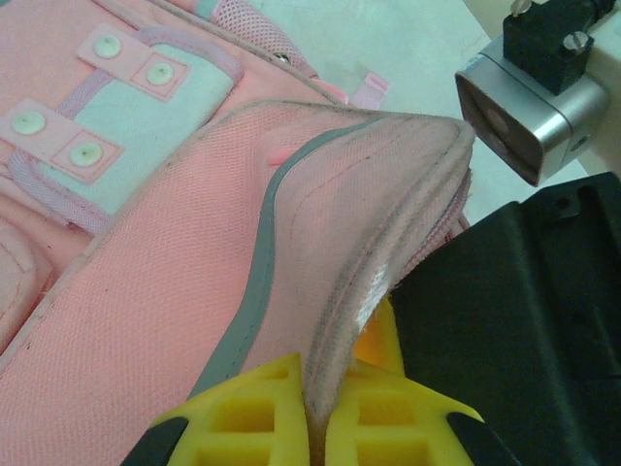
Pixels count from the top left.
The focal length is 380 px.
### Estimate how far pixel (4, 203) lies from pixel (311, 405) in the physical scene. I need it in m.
about 0.173 m

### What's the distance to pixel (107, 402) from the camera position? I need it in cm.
about 13.2 cm

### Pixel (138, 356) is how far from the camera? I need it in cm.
about 13.8 cm

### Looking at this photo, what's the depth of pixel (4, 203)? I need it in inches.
about 6.6 in

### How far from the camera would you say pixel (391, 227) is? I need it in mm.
about 77 mm

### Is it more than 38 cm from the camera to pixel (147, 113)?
nope

